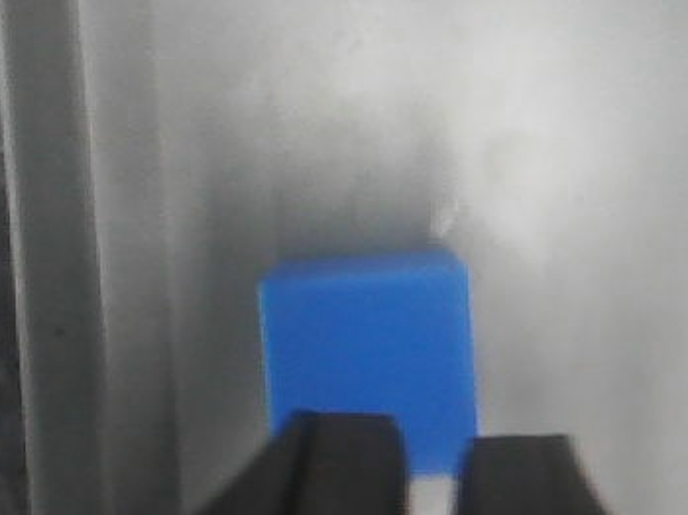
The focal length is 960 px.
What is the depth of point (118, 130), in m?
0.18
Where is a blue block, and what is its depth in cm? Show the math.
Pixel: (366, 335)
Edges: (265, 376), (473, 359)
Apparent size = sqrt((473 - 265)^2 + (376 - 359)^2) = 209 px
Real size: about 3.4 cm
Distance = focal length * real size / apparent size = 960 * 3.4 / 209 = 15.6 cm
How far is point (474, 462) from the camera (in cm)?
10.0
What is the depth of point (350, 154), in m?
0.19
